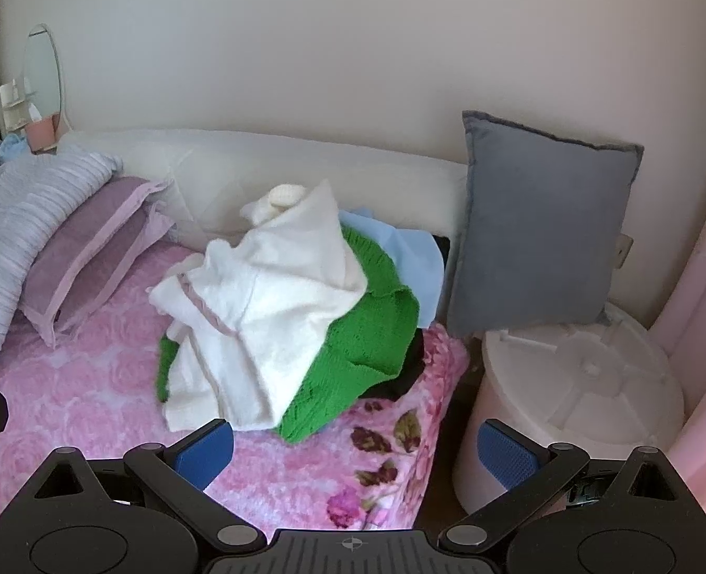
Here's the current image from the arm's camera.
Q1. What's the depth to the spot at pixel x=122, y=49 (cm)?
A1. 97.3 centimeters

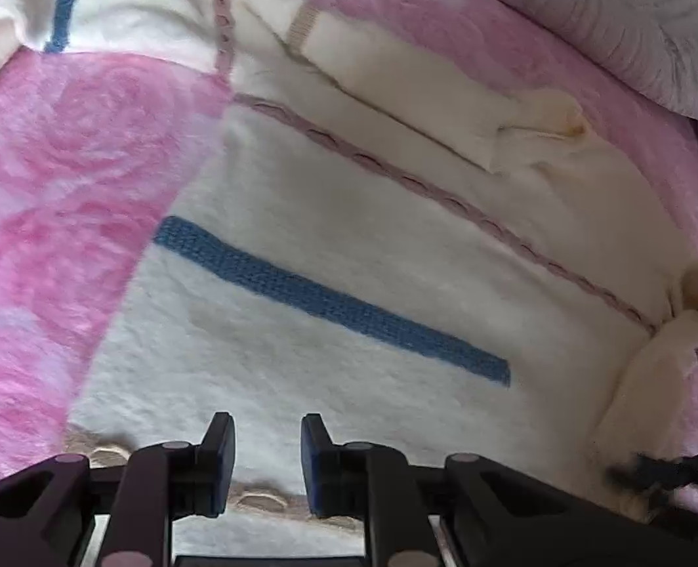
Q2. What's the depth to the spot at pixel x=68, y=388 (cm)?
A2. 19.8 centimeters

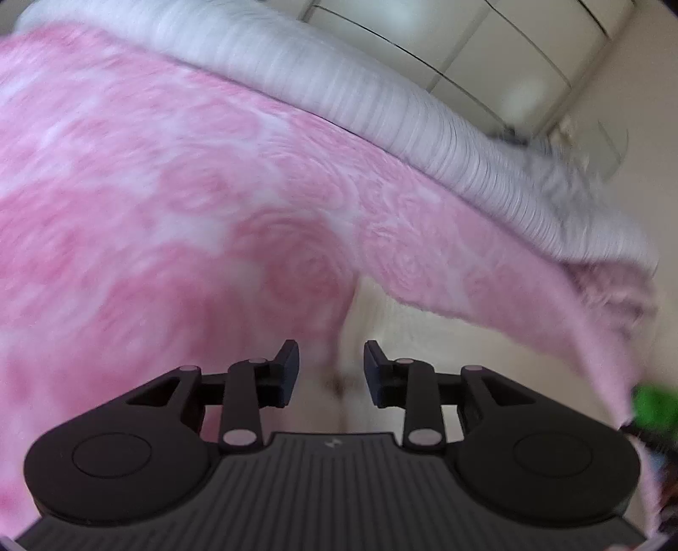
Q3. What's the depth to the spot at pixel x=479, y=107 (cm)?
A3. 170.9 centimeters

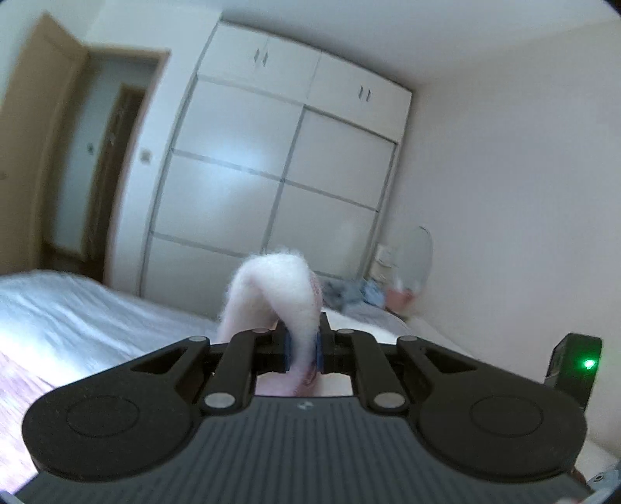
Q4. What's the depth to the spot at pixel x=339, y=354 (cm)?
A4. 9.6 centimeters

